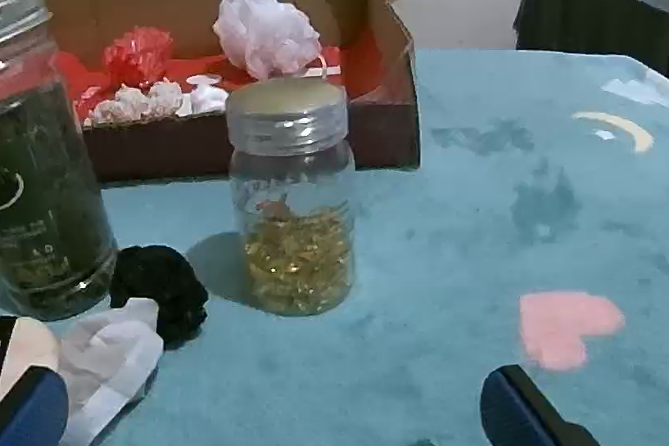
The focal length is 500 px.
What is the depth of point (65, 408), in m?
0.107
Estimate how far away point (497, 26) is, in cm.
117.7
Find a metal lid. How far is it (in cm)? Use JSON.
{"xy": [287, 114], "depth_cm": 14.8}
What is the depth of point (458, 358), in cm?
16.0
